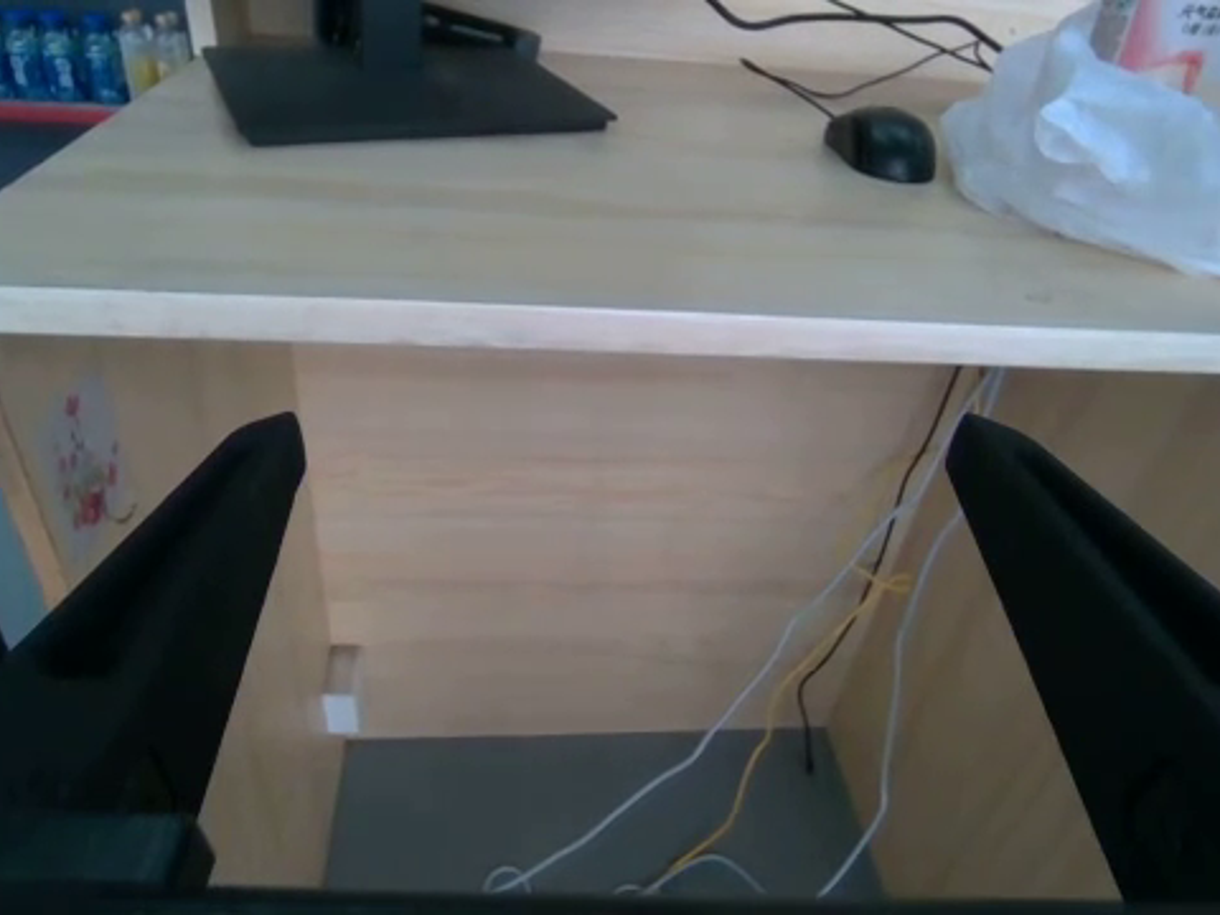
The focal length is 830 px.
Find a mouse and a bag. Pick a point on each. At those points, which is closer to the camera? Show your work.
Mouse: at (885, 146), depth ~ 49.1 cm
Bag: at (1185, 153), depth ~ 35.8 cm
Depths: 35.8 < 49.1
Closer to the camera: bag
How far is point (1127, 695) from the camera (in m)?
0.089
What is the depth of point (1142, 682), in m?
0.087
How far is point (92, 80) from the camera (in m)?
1.490
